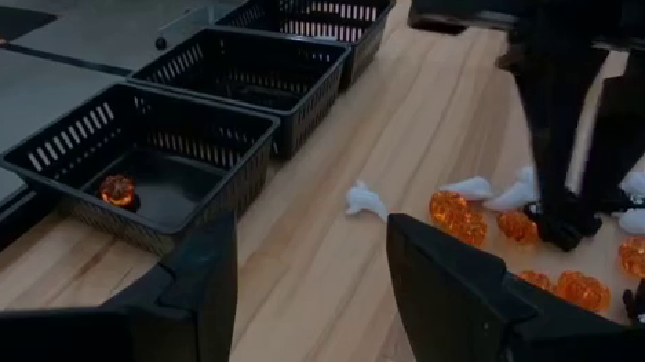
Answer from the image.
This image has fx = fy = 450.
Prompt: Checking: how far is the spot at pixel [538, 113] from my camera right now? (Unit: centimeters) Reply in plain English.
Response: The estimated depth of the spot at pixel [538, 113] from the camera is 21.5 cm.

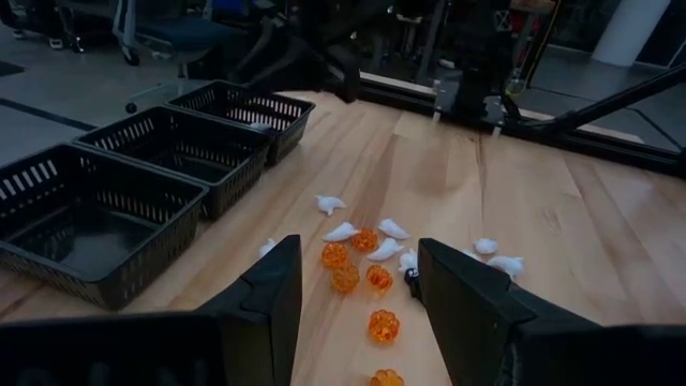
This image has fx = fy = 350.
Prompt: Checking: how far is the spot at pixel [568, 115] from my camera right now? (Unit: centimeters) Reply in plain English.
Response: The estimated depth of the spot at pixel [568, 115] from the camera is 56.8 cm.

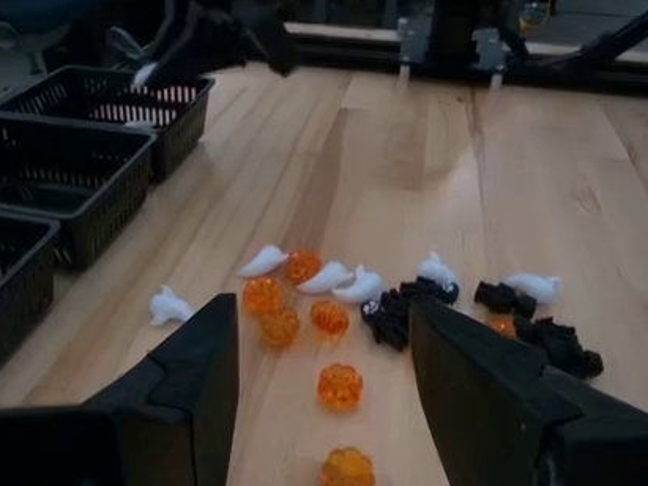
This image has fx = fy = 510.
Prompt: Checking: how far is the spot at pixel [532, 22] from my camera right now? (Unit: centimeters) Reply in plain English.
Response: The estimated depth of the spot at pixel [532, 22] from the camera is 337.7 cm.

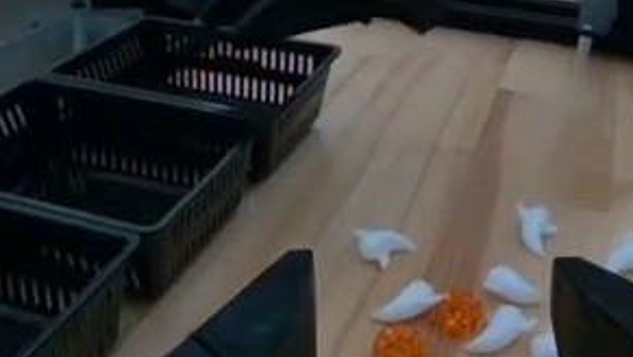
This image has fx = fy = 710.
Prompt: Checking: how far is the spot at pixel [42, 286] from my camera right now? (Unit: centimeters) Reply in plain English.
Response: The estimated depth of the spot at pixel [42, 286] from the camera is 33.5 cm.

